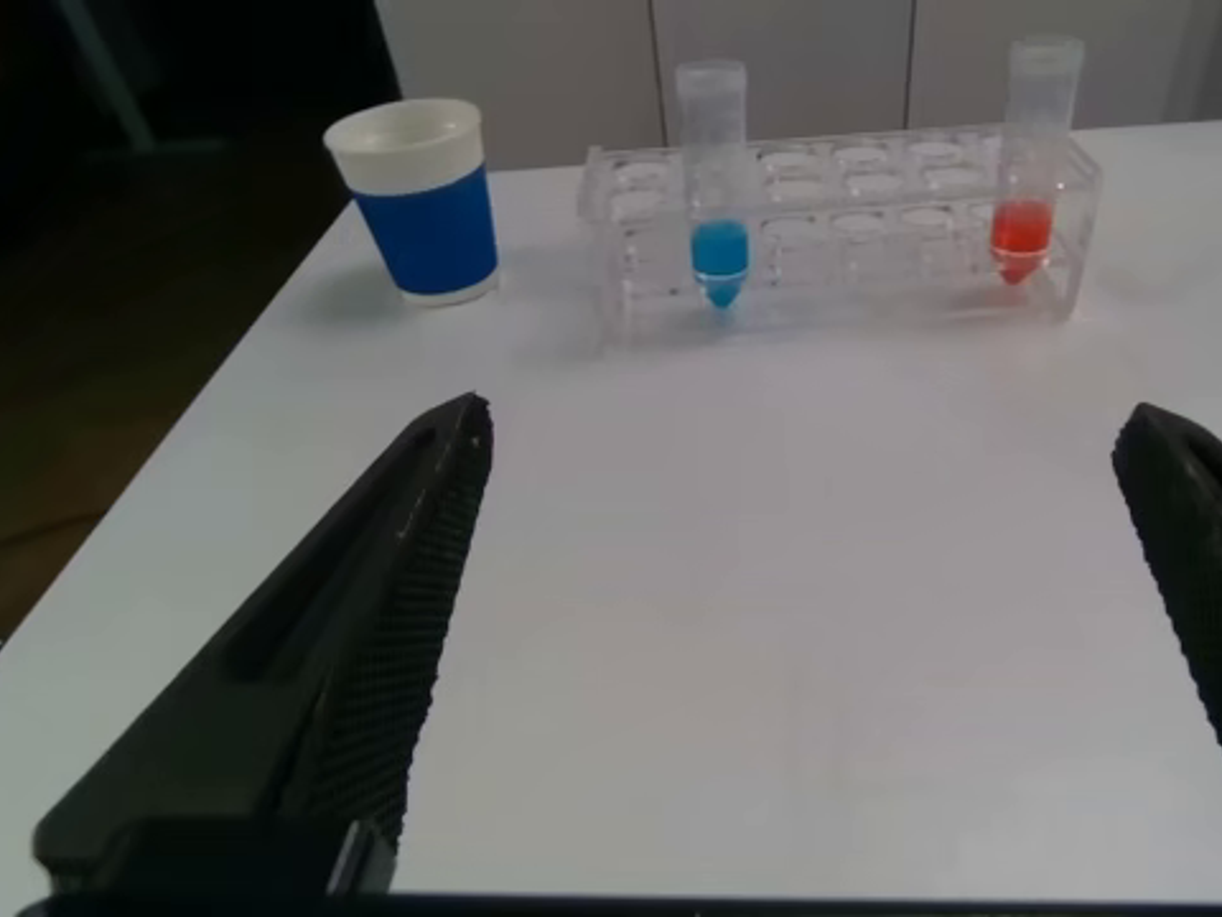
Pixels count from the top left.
Question: In the real world, how wide is the blue-and-white paper cup at <411, 154>? Answer in a sentence.
Answer: Side to side, the width of the blue-and-white paper cup at <411, 154> is about 6.2 centimetres.

Question: The blue-and-white paper cup at <411, 154>, length end to end? Answer in a sentence.
Answer: The longest measurement of the blue-and-white paper cup at <411, 154> is around 10.6 centimetres.

